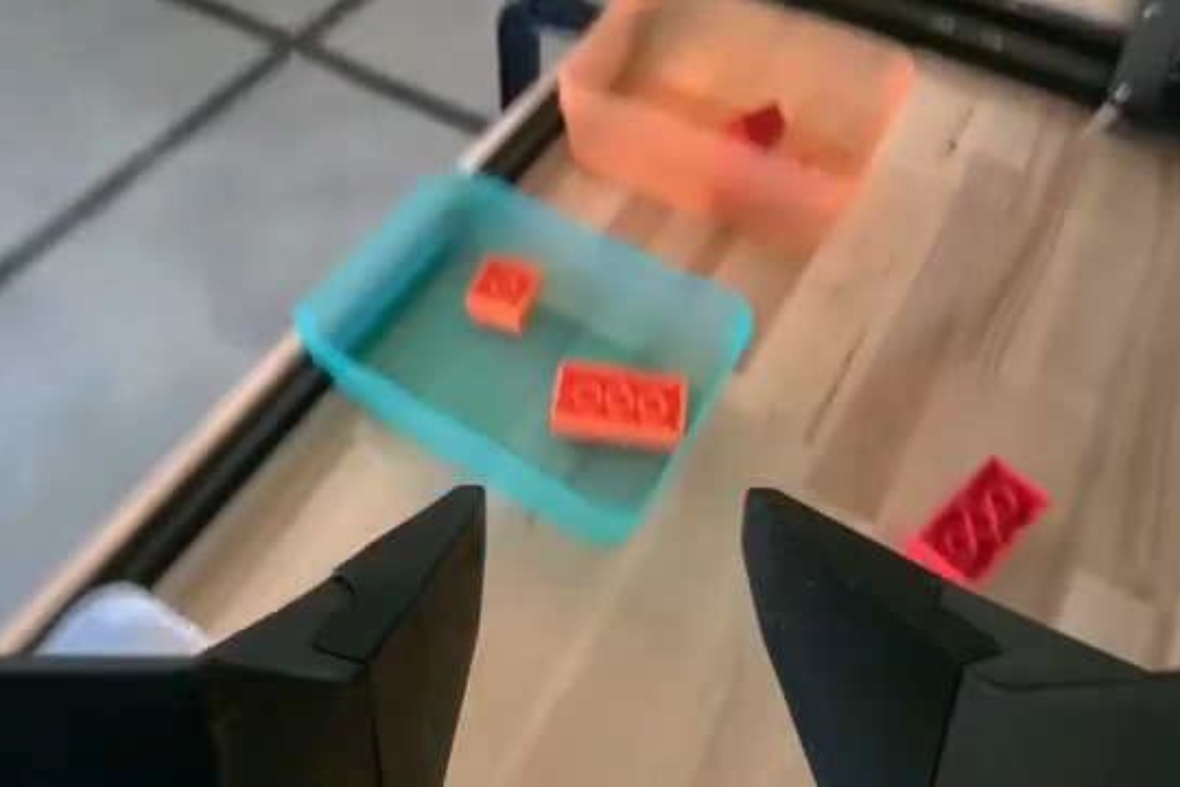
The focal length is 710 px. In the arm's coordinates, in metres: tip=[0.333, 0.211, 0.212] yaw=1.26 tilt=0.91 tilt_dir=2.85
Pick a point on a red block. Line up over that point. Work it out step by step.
Red block: pixel (966, 538)
Spot straight below the gripper: (595, 725)
Error right in the picture ~ 0.170 m
Error up in the picture ~ 0.076 m
Picture right, in the arm's axes = (cos(yaw), sin(yaw)) = (cos(1.26), sin(1.26)) = (0.306, 0.952)
Picture up, in the arm's axes = (-sin(yaw), cos(yaw)) = (-0.952, 0.306)
Move = error right * picture right + error up * picture up = 0.170 * (0.306, 0.952) + 0.076 * (-0.952, 0.306) = (-0.020, 0.185) m
New position = tip + move = (0.333, 0.211) + (-0.020, 0.185) = (0.313, 0.396) m
Length of the move = sqrt((-0.020)**2 + 0.185**2) = 0.186 m
Lined up before the move (within 0.02 m)? 0.186 >= 0.02, so no
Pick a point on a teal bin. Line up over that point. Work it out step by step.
Teal bin: pixel (449, 379)
Spot straight below the gripper: (595, 725)
Error right in the picture ~ -0.076 m
Error up in the picture ~ 0.172 m
Picture right, in the arm's axes = (cos(yaw), sin(yaw)) = (cos(1.26), sin(1.26)) = (0.306, 0.952)
Picture up, in the arm's axes = (-sin(yaw), cos(yaw)) = (-0.952, 0.306)
Move = error right * picture right + error up * picture up = -0.076 * (0.306, 0.952) + 0.172 * (-0.952, 0.306) = (-0.187, -0.020) m
New position = tip + move = (0.333, 0.211) + (-0.187, -0.020) = (0.146, 0.191) m
Length of the move = sqrt((-0.187)**2 + (-0.020)**2) = 0.188 m
Lined up before the move (within 0.02 m)? 0.188 >= 0.02, so no
